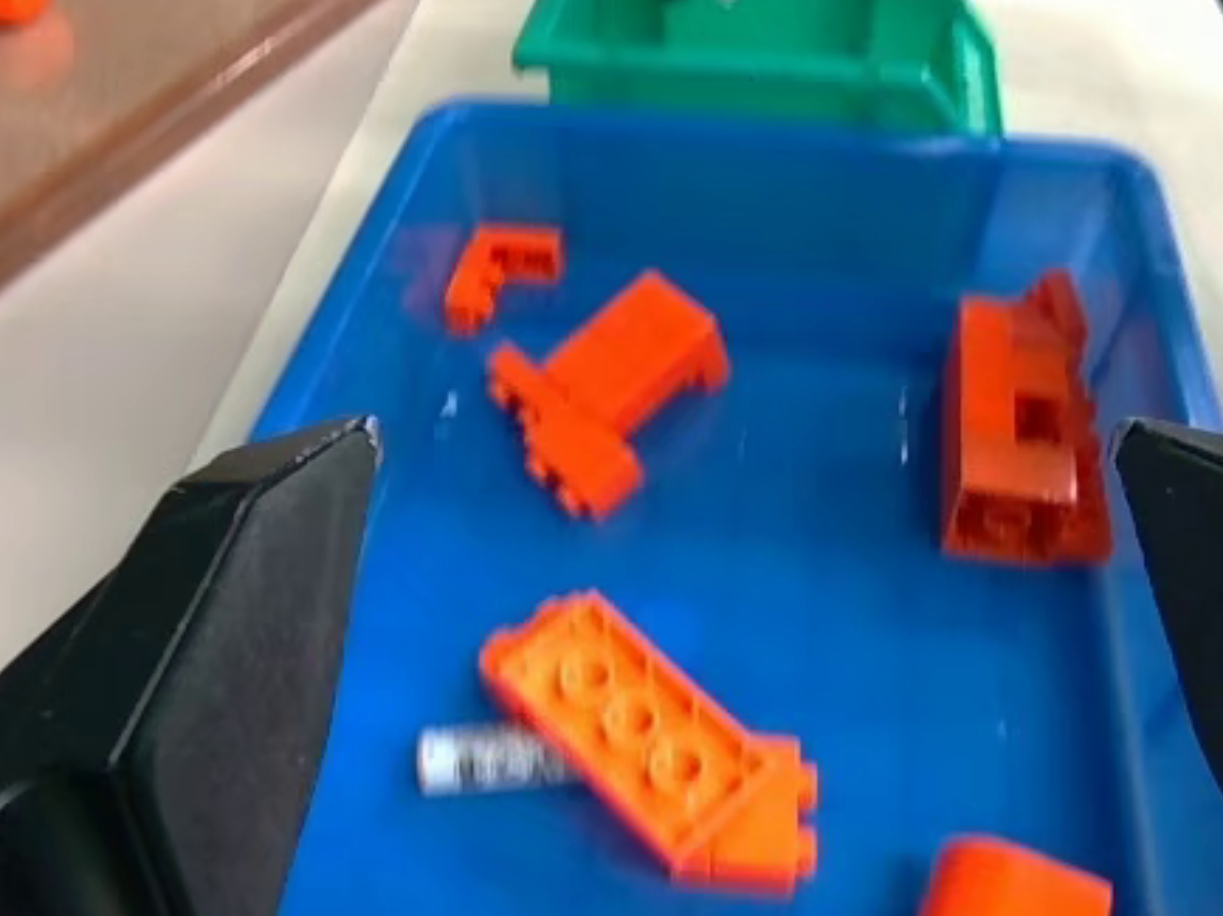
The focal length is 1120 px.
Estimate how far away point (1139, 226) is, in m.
0.307
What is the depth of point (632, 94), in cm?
35.0
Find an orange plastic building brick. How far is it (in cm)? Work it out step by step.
Position in the image: (655, 734)
Edge pixels: (604, 802), (708, 699)
Size in pixels = sqrt((708 - 604)**2 + (802 - 699)**2) = 146 px
Physical size ~ 3.0 cm
Distance from the camera = focal length * physical size / size in pixels = 1120 * 3.0 / 146 = 23.0 cm
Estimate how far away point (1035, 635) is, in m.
0.273
